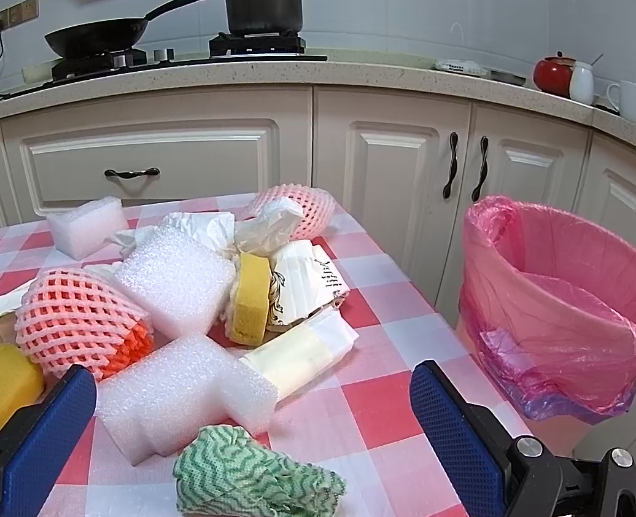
Q: Please tell me the depth of the point at (288, 224) as seen from the camera.
A: around 30.3 cm
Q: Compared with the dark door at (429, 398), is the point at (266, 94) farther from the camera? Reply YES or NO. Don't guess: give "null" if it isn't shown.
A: null
